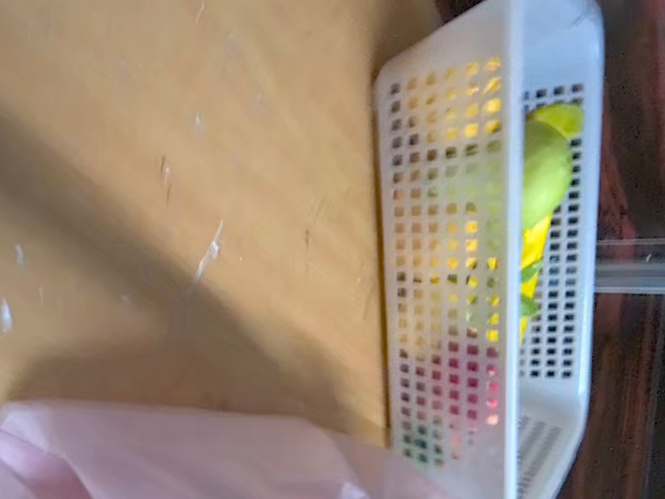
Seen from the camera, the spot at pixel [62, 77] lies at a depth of 22.0 centimetres.
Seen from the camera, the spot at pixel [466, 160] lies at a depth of 38.2 centimetres.
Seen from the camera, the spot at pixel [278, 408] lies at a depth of 33.1 centimetres.
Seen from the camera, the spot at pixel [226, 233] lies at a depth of 30.0 centimetres.
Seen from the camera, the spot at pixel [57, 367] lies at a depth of 20.9 centimetres.
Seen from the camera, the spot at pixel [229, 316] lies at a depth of 29.9 centimetres.
